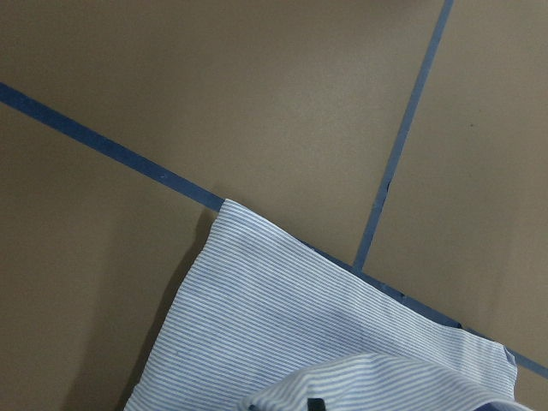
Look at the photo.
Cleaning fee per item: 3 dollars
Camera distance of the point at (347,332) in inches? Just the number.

12.1

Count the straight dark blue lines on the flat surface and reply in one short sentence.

There are two dark blue lines.

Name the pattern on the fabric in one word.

Striped

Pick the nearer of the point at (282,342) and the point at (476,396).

point at (476,396)

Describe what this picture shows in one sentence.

A pale striped piece of fabric, partly folded over, lies on a brown surface marked with dark blue lines.

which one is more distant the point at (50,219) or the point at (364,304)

point at (364,304)

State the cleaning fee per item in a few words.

3 dollars per item

